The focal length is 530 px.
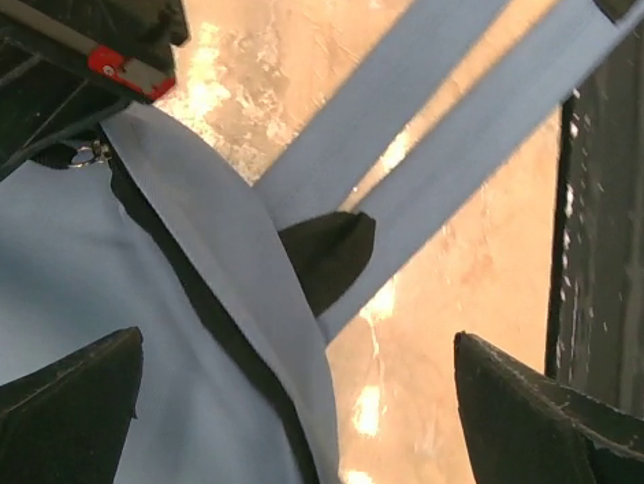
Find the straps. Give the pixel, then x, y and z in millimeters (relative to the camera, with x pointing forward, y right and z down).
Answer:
[453, 157], at (318, 78, -50)

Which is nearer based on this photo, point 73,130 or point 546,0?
point 73,130

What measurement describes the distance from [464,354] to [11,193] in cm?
18.4

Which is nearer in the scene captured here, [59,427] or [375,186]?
[59,427]

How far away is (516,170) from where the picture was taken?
324 mm

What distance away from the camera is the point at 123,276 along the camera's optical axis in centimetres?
21.6

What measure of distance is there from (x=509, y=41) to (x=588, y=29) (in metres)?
0.052

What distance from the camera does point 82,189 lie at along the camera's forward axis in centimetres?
21.5

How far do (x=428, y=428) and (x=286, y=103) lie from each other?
20.6cm

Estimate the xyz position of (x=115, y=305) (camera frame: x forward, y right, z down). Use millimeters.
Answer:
(214, -83, 26)

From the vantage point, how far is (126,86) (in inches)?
4.89

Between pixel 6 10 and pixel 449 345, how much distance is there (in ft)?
0.884

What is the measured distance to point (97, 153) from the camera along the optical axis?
17.8 cm

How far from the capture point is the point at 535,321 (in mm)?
318

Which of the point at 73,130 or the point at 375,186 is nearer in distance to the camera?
the point at 73,130

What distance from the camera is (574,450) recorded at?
0.254ft

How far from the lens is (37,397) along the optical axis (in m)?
0.095

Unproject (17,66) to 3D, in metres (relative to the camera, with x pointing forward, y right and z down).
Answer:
(0.136, -0.078, -0.045)
